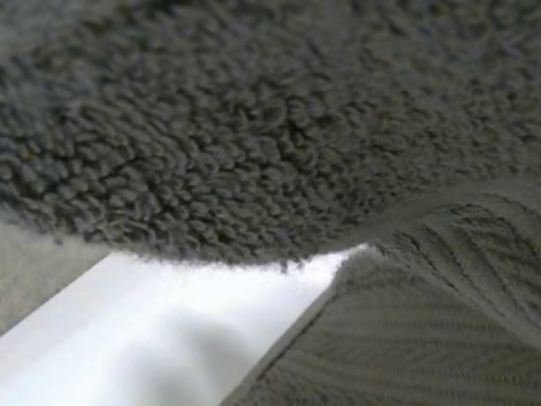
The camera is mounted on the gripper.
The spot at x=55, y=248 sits 19.7 in from the camera.
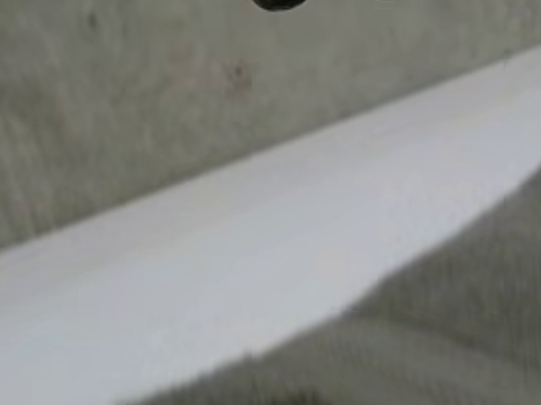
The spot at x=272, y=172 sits 25.9 in from the camera.
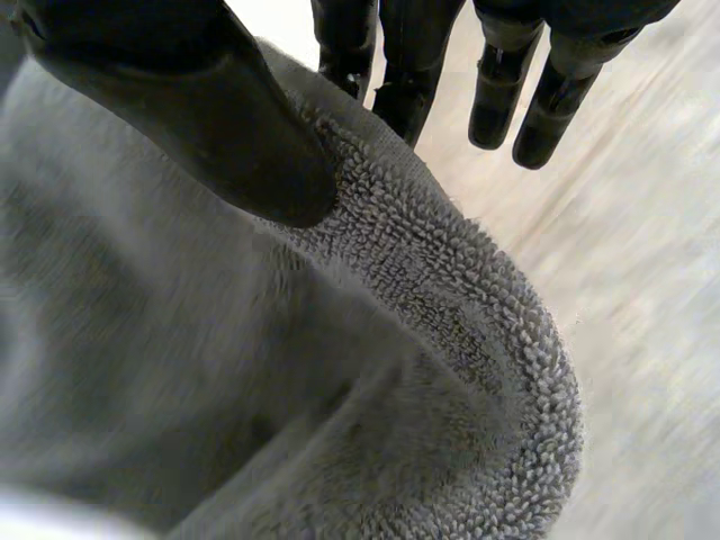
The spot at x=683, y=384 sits 18.5 in from the camera.
